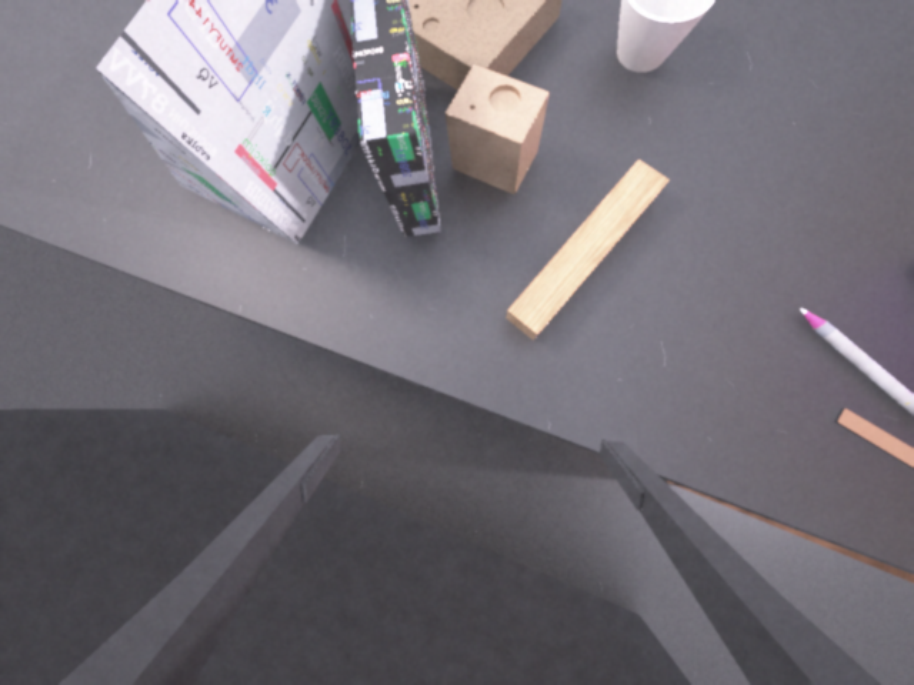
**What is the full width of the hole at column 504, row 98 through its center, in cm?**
2

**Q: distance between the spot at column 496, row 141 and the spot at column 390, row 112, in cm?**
9

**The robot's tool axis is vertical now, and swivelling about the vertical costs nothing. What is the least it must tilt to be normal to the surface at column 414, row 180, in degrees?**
90

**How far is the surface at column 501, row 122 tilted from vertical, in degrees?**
90

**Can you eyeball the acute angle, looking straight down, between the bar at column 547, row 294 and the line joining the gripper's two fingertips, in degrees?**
50

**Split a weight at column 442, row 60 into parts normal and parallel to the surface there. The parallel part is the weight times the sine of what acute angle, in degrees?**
90

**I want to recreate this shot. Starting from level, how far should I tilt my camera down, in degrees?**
79

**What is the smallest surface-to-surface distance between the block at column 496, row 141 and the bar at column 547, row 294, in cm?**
6

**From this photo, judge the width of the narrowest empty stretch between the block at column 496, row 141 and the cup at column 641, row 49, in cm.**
10

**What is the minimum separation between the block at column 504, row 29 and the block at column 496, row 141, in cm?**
2

